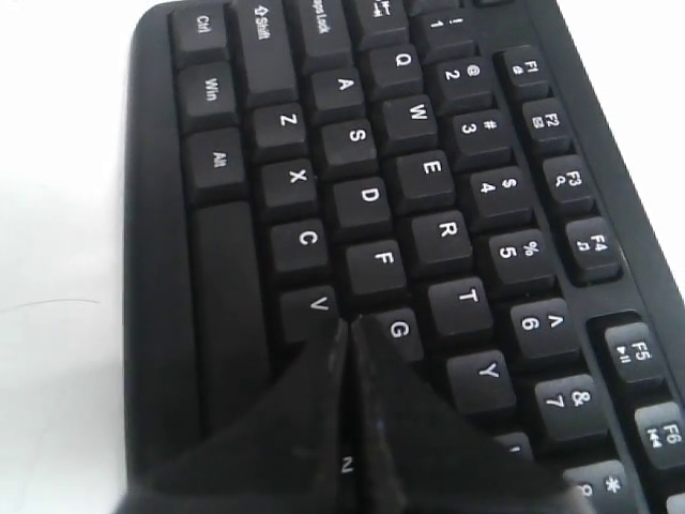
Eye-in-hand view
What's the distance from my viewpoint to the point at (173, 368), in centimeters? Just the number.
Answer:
13.6
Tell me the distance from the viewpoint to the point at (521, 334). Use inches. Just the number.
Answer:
5.2
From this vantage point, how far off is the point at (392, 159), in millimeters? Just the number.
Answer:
152
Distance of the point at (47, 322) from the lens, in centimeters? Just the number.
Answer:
15.6
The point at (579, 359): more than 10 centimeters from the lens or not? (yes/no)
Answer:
yes
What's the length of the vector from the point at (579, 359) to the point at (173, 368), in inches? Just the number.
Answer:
4.0
